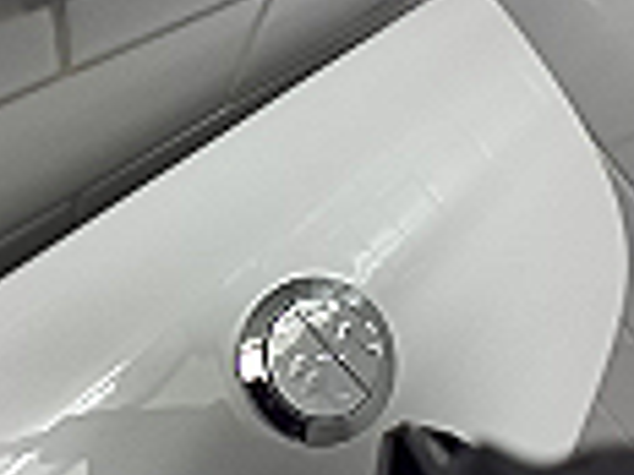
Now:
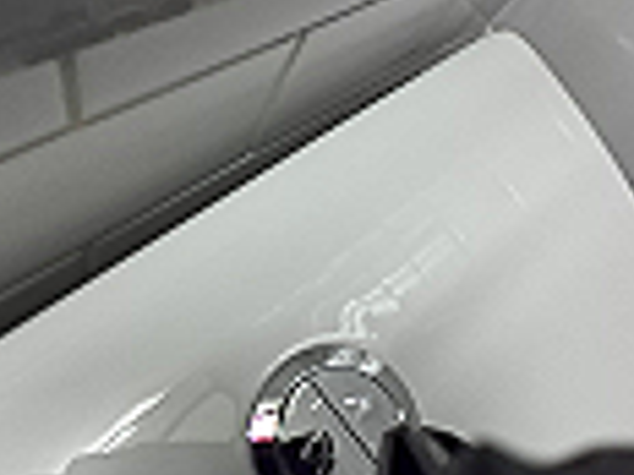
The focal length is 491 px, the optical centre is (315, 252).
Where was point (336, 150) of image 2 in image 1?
[308, 101]
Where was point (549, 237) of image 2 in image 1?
[513, 181]
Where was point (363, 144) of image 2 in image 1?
[336, 94]
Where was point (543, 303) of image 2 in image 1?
[508, 241]
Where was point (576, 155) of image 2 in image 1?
[538, 103]
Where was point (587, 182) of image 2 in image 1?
[548, 129]
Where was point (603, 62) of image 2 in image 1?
[563, 12]
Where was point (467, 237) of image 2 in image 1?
[437, 182]
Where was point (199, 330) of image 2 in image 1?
[189, 272]
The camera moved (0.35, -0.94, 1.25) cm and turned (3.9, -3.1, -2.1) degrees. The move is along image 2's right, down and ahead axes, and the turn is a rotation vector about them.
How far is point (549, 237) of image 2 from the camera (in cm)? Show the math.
In image 1: (513, 181)
Lens distortion: small
Corrected for the turn = (513, 181) rotated by (-3.9, 3.1, 2.1) degrees = (545, 221)
Shift in y = 221 - 237 = -16 px
Pixels from centre = 221 - 252 = -31 px
Depth = (focal length * move down - pixels from centre * move ahead) / shift = (491 * (-0.94) - (-31) * 1.25) / (-16) = (-461.54 - (-38.75)) / (-16) = -422.79 / (-16) = 26.4 cm
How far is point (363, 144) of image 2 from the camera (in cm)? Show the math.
In image 1: (336, 94)
Lens distortion: small
Corrected for the turn = (336, 94) rotated by (-3.9, 3.1, 2.1) degrees = (367, 131)
Shift in y = 131 - 144 = -13 px
Pixels from centre = 131 - 252 = -121 px
Depth = (focal length * move down - pixels from centre * move ahead) / shift = (491 * (-0.94) - (-121) * 1.25) / (-13) = (-461.54 - (-151.25)) / (-13) = -310.29 / (-13) = 23.9 cm
